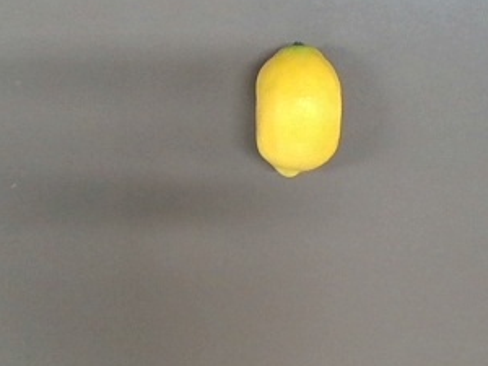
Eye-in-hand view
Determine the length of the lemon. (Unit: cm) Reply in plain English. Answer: Looks like 8.7 centimeters.
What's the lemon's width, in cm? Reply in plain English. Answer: My estimate is 5.5 centimeters.
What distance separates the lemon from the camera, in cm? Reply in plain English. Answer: Its depth is about 39.9 centimeters.
